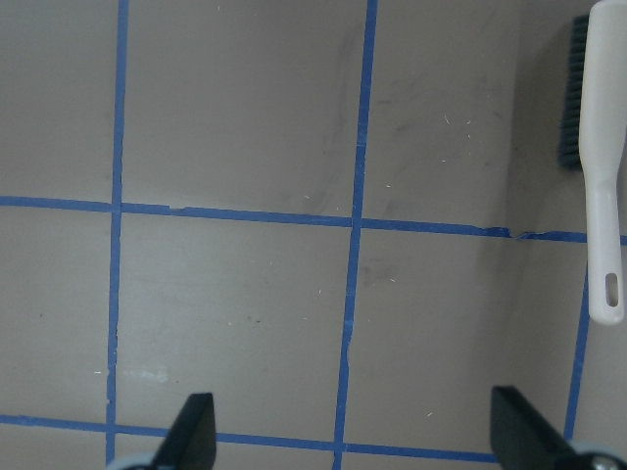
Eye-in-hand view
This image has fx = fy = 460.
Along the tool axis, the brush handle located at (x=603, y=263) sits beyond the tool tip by 22 cm.
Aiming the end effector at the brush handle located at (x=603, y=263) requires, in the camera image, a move up.
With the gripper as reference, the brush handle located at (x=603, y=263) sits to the right.
